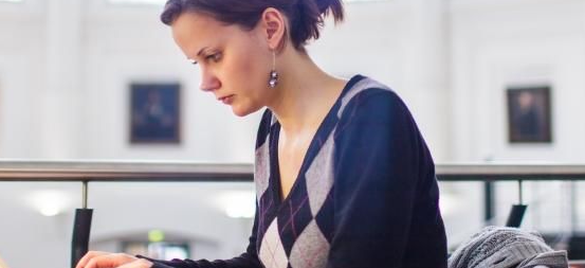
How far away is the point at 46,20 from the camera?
12009 mm

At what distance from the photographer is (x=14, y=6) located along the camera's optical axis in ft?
39.1

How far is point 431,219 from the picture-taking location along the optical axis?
1381mm

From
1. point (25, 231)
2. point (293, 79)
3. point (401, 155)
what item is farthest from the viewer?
point (25, 231)

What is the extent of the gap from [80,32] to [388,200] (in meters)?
11.4

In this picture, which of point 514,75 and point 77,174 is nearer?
point 77,174

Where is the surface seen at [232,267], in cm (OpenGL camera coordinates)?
(-12, -26, -161)

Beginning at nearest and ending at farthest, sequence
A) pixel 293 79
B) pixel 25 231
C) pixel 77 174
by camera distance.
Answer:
pixel 293 79 < pixel 77 174 < pixel 25 231

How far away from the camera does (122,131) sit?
12198mm

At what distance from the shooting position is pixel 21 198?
36.9 feet

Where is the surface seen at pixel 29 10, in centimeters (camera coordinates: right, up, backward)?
(-383, 180, -1197)

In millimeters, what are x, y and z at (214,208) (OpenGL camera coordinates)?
(-1115, -1053, -11830)

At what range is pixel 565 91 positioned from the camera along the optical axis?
38.4 feet

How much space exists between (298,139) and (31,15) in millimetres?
11306

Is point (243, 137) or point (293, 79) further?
point (243, 137)

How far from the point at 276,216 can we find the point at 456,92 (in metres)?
11.1

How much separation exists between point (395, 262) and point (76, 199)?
35.1ft

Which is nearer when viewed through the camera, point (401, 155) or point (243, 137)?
point (401, 155)

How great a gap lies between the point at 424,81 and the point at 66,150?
5.18 m

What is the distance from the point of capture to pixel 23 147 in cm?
1190

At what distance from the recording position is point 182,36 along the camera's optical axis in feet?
4.81

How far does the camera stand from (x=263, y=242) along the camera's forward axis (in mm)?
1511

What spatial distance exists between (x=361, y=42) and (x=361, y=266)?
37.5ft
